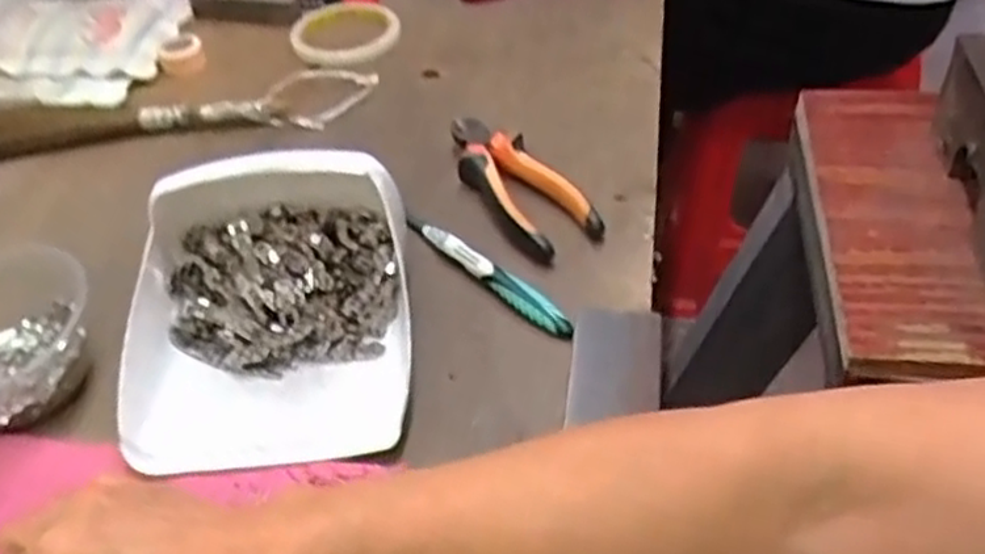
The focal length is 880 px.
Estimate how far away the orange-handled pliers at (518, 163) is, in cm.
60.7
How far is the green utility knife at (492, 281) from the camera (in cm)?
55.3
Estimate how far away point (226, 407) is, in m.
0.446
